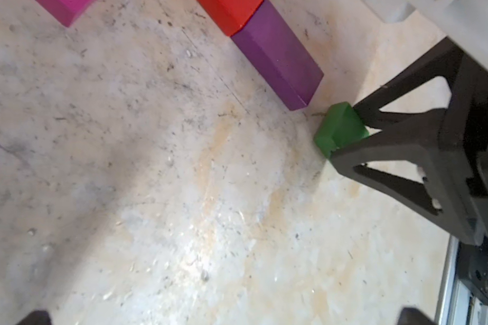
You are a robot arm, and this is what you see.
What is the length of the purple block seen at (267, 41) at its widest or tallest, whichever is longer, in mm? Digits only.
58
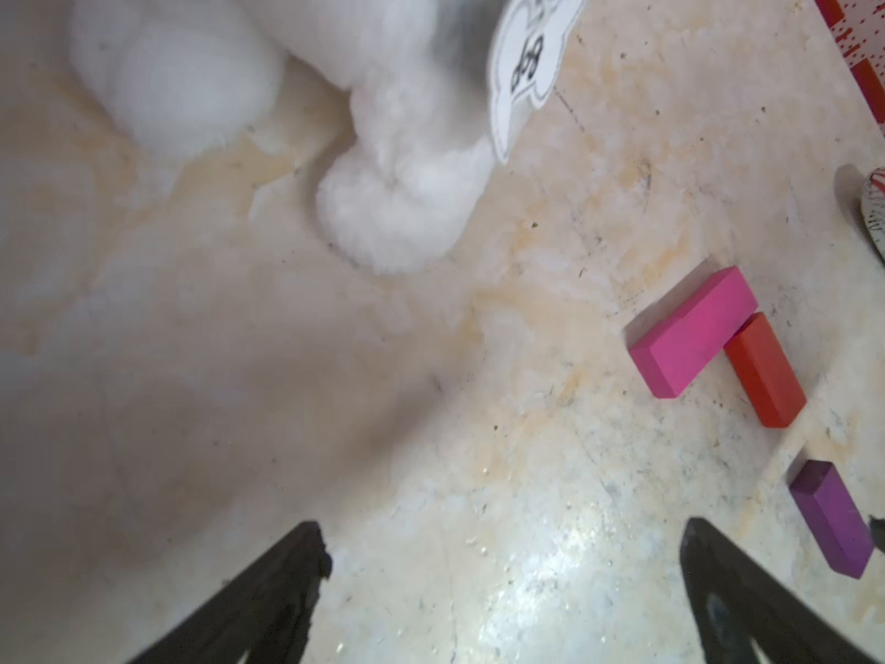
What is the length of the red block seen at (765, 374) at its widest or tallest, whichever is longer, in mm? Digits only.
61
